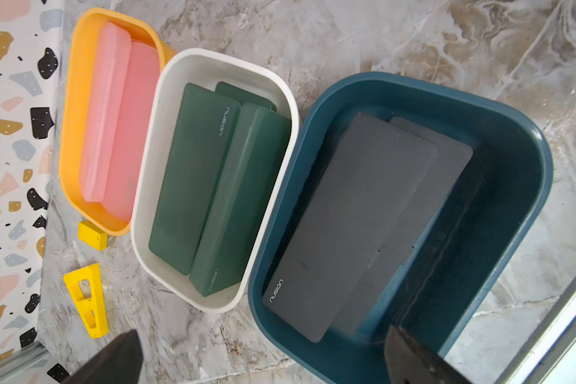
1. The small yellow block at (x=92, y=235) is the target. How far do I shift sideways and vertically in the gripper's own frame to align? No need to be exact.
29cm to the left, 16cm down
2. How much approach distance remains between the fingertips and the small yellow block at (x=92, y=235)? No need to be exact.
About 30cm
